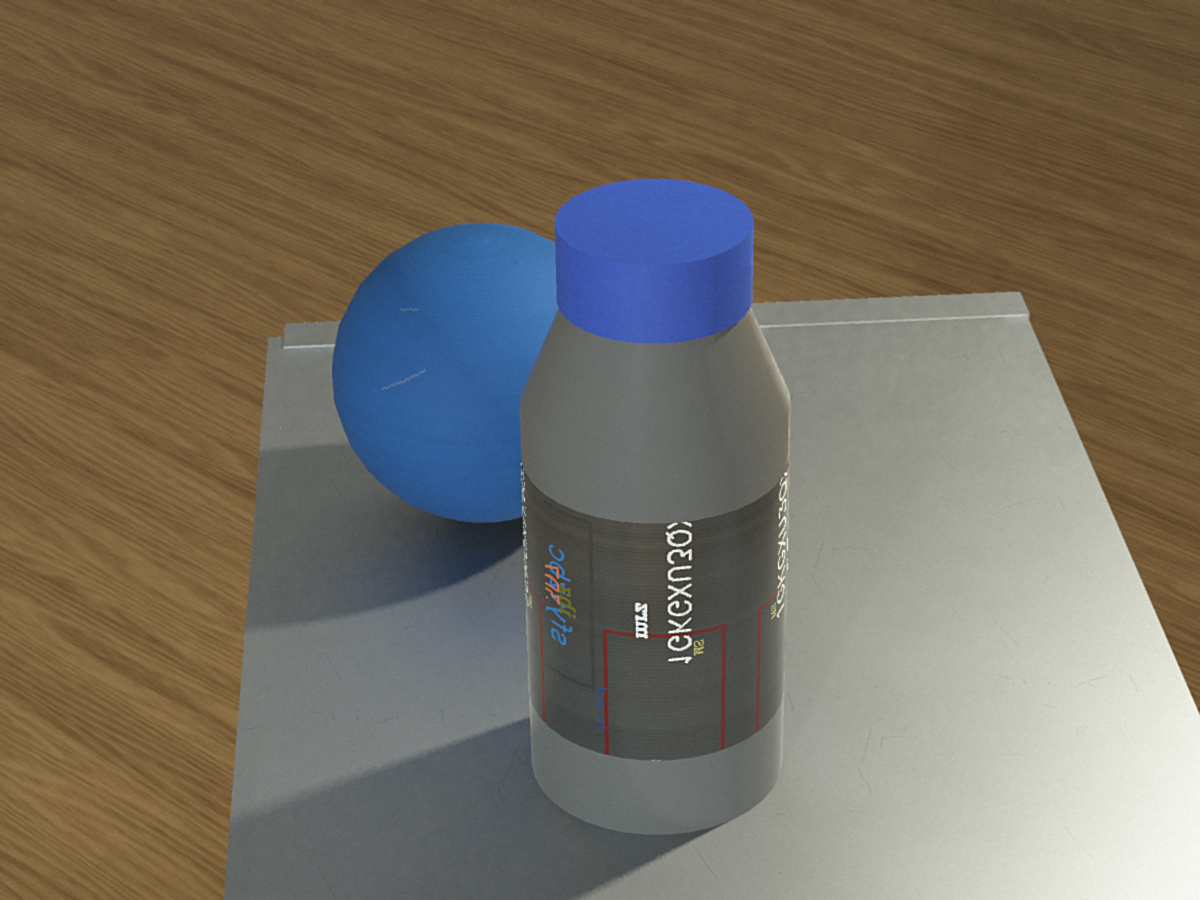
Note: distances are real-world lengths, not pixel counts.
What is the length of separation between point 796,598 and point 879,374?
0.088 m

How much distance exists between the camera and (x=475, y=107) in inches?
79.97

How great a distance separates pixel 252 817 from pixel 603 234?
11.7cm

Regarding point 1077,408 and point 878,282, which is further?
point 878,282

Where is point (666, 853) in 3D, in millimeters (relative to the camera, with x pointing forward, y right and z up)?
(446, 11, -65)

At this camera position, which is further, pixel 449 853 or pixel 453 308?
pixel 453 308

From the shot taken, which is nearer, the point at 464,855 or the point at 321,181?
the point at 464,855

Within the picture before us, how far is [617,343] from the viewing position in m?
0.414

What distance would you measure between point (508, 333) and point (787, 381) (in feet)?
0.324

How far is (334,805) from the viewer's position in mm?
458

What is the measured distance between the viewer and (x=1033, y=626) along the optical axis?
0.501 meters

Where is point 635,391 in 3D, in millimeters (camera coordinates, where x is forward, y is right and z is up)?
(414, 5, 9)

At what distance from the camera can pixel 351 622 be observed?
0.505m

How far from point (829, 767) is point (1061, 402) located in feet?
0.446

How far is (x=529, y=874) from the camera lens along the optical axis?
44.2 cm

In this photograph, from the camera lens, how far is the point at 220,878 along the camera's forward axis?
126.8 cm

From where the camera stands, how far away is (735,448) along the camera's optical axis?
41.8cm

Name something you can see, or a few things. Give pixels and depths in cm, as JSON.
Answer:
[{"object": "bottle", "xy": [655, 516], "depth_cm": 41.9}]
